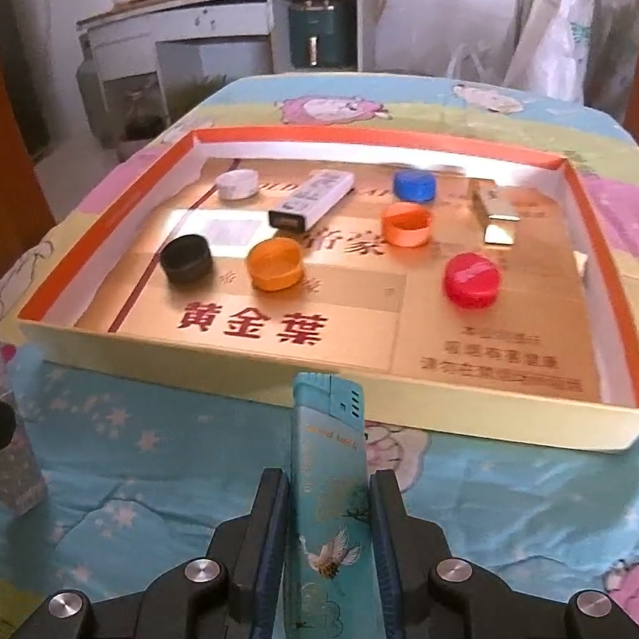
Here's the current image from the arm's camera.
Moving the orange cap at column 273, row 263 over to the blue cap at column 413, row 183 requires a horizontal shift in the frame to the right.
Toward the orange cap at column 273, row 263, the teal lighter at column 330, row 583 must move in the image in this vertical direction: up.
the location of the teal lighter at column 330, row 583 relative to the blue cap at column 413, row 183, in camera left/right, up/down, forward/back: 2.1 in left, 6.9 in down and 6.9 in back
